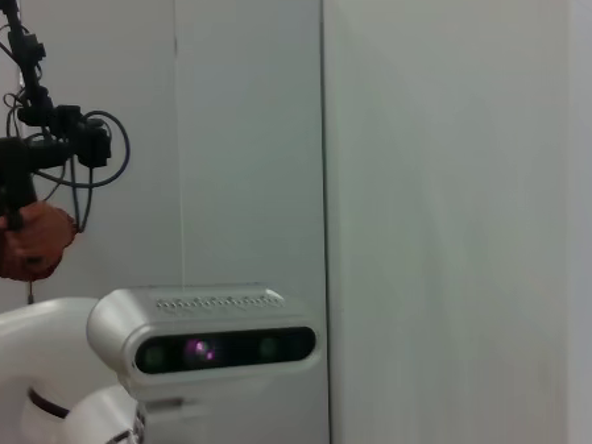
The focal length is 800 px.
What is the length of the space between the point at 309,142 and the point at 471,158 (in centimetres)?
82.9

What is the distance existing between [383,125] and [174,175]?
0.61 metres

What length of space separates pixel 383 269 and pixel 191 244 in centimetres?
56.7

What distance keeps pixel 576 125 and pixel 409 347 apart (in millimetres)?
889

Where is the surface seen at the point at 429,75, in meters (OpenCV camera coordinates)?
(0.247, -0.271, 1.487)

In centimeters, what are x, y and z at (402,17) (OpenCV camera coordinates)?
(21.2, -40.4, 159.7)

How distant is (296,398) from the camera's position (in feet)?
6.99

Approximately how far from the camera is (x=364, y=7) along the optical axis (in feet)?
5.87

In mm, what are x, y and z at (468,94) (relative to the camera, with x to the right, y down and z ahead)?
(290, -215, 1343)

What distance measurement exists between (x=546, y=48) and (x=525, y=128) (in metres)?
0.12

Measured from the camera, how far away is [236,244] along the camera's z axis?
209.3 centimetres

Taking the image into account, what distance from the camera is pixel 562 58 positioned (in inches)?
43.06

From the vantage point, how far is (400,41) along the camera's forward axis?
1608 mm

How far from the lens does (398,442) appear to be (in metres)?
1.67

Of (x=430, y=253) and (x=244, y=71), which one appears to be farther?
(x=244, y=71)

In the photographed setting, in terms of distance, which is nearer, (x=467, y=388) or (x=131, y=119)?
(x=467, y=388)

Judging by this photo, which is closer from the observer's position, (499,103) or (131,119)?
(499,103)

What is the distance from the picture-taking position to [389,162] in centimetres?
168.2

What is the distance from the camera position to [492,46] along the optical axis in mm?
1269

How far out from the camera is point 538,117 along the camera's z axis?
45.09 inches

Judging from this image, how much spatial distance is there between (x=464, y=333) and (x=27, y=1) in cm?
131.2
